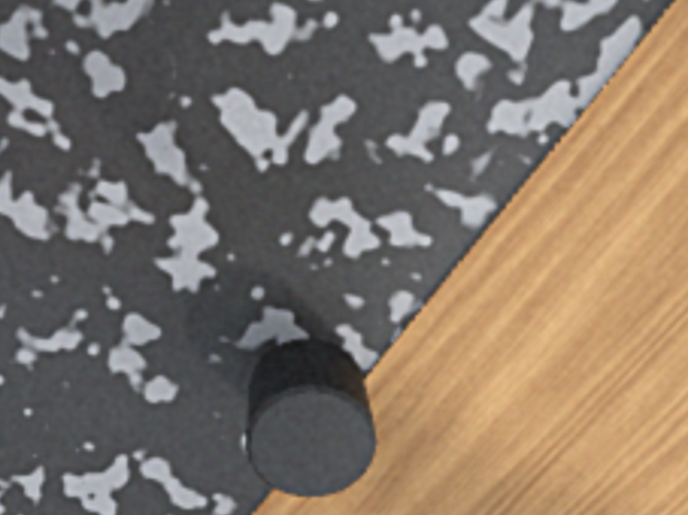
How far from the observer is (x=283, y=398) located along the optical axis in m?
0.155

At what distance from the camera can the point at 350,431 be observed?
159mm

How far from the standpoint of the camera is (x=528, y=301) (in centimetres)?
17.9

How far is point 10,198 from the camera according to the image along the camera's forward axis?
16.2cm

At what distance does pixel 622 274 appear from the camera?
0.584 ft

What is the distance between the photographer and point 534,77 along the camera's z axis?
163 millimetres

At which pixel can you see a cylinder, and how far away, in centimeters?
(310, 419), 15.7 centimeters

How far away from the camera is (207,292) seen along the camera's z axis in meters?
0.173
